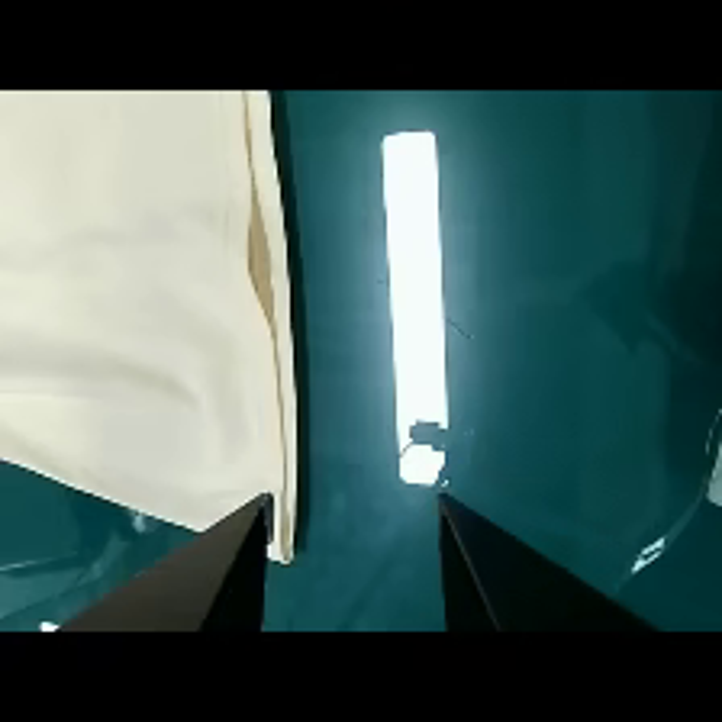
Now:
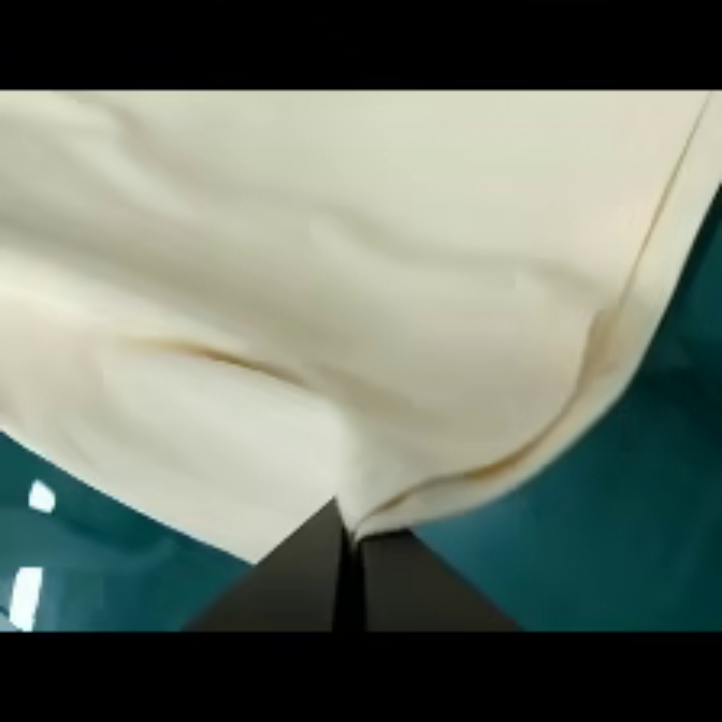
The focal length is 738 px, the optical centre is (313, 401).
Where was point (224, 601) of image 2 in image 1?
on the gripper
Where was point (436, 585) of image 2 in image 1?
on the gripper
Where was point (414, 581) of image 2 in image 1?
on the gripper
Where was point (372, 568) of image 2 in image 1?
on the gripper
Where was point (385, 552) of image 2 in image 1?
on the gripper
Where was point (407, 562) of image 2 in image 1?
on the gripper
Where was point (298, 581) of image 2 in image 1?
on the gripper
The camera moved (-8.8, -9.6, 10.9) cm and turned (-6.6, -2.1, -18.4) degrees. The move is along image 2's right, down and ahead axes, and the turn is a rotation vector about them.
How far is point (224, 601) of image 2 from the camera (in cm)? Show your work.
Same point in image 1: it moves with the camera, so can't triangulate
Depth ≈ 11.4 cm
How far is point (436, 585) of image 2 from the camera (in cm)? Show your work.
Same point in image 1: it moves with the camera, so can't triangulate
Depth ≈ 11.8 cm
